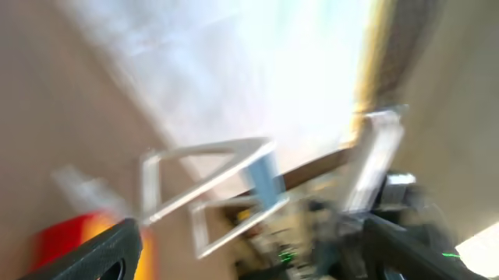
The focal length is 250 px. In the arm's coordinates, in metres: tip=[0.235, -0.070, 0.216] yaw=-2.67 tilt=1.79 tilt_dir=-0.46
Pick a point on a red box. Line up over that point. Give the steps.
Red box: at (70, 232)
Spot straight below the gripper: left of the picture
Offset right in the picture ~ -0.038 m (measured in the arm's xy plane; from this camera angle, the point appears right of the landing spot)
Offset up in the picture ~ 0.165 m
Picture right, in the arm's axes = (cos(yaw), sin(yaw)) = (cos(-2.67), sin(-2.67)) = (-0.891, -0.454)
Picture up, in the arm's axes = (-sin(yaw), cos(yaw)) = (0.454, -0.891)
Move = offset right * picture right + offset up * picture up = -0.038 * (-0.891, -0.454) + 0.165 * (0.454, -0.891) = (0.109, -0.130) m
Goal = tip + move = (0.235, -0.070) + (0.109, -0.130) = (0.344, -0.200) m
Distance to move = sqrt(0.109**2 + (-0.130)**2) = 0.170 m
Lined up already (within 0.02 m)? 0.170 >= 0.02, so no
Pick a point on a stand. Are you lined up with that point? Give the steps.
Stand: at (206, 183)
Spot straight below the gripper: left of the picture
Offset right in the picture ~ -0.063 m (measured in the arm's xy plane; from this camera angle, the point appears right of the landing spot)
Offset up in the picture ~ 0.392 m
Picture right, in the arm's axes = (cos(yaw), sin(yaw)) = (cos(-2.67), sin(-2.67)) = (-0.891, -0.454)
Picture up, in the arm's axes = (-sin(yaw), cos(yaw)) = (0.454, -0.891)
Move = offset right * picture right + offset up * picture up = -0.063 * (-0.891, -0.454) + 0.392 * (0.454, -0.891) = (0.234, -0.321) m
Goal = tip + move = (0.235, -0.070) + (0.234, -0.321) = (0.469, -0.391) m
Distance to move = sqrt(0.234**2 + (-0.321)**2) = 0.397 m
Lined up (within 0.02 m)? 0.397 >= 0.02, so no
